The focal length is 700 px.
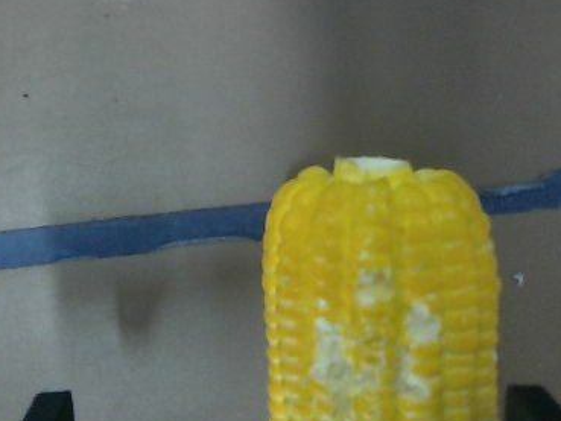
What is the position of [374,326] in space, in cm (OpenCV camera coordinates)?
(1.8, 2.2, 14.0)

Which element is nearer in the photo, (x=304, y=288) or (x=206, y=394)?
(x=304, y=288)

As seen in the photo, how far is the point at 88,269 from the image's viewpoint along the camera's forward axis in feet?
0.60

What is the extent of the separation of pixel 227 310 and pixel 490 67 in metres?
0.09

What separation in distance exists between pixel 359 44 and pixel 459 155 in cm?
3.8

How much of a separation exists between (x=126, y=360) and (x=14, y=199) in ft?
0.17

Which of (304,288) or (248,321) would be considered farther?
(248,321)

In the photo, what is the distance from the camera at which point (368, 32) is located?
176 mm

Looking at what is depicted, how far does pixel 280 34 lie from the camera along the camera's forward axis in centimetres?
17.5

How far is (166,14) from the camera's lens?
17.2cm

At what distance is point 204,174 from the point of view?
17.9 centimetres

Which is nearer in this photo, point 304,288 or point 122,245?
point 304,288

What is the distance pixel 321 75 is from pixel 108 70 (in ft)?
0.18

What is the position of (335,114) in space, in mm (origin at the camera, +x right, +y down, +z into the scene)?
(14, -24, 179)

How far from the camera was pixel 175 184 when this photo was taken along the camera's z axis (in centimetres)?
17.9

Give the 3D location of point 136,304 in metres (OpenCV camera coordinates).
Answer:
(-0.038, 0.025, 0.184)

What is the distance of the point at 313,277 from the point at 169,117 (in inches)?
2.38

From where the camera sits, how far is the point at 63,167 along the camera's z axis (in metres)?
0.18

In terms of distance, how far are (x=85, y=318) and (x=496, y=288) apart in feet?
0.33

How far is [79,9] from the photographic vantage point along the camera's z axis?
0.560ft

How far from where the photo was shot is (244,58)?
0.575 ft
